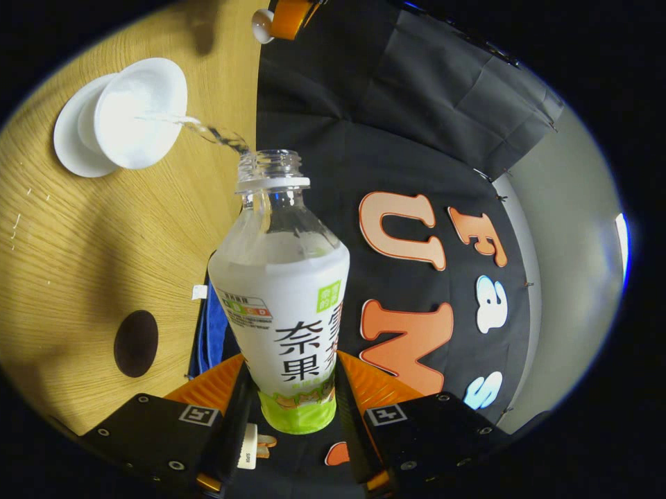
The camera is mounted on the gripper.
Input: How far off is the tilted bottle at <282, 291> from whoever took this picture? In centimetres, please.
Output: Maybe 6.7 cm.
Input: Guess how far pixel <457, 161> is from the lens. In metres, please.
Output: Maybe 0.909 m.
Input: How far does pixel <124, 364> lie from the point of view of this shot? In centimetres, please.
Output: Around 11.9 cm.
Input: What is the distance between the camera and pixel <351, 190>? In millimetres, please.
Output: Estimated at 641 mm.
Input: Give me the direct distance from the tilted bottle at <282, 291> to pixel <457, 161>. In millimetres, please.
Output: Roughly 1185 mm in a straight line.
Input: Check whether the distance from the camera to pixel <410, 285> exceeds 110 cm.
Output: no
